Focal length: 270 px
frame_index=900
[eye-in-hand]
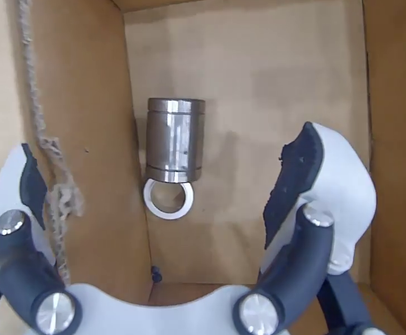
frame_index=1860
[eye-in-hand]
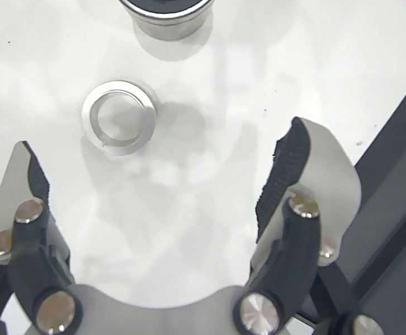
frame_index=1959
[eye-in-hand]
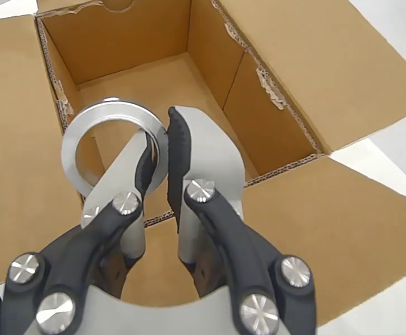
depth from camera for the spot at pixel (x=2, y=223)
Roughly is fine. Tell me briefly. That's 0.21 m.
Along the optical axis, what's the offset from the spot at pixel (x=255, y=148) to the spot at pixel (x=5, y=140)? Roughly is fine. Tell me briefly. Something like -0.16 m.
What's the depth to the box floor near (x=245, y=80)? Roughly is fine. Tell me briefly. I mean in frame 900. Approximately 0.25 m.
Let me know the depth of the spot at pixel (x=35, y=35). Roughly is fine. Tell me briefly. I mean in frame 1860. The spot at pixel (x=35, y=35) sits about 0.15 m away.
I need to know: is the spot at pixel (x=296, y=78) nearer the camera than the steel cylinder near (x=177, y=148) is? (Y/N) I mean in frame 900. N
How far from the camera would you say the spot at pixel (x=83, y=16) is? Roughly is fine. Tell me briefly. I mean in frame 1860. Roughly 0.15 m.
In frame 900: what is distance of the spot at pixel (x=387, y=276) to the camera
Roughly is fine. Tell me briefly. About 0.26 m.
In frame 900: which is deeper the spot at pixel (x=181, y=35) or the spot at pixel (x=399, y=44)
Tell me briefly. The spot at pixel (x=181, y=35) lies farther out.
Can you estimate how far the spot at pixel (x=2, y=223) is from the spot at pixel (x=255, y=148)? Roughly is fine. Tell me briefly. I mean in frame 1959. About 0.31 m apart.
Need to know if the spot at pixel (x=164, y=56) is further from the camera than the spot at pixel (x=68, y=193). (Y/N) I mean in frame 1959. Y
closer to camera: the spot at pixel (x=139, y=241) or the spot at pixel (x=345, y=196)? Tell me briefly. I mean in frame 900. The spot at pixel (x=345, y=196) is the nearer one.
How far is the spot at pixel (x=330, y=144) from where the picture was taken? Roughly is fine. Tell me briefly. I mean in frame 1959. About 0.26 m.
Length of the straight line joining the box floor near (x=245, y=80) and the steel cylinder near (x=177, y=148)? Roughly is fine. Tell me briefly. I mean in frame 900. My estimate is 0.10 m.
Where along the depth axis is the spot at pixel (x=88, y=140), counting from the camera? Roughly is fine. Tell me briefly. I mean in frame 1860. Depth: 0.18 m.
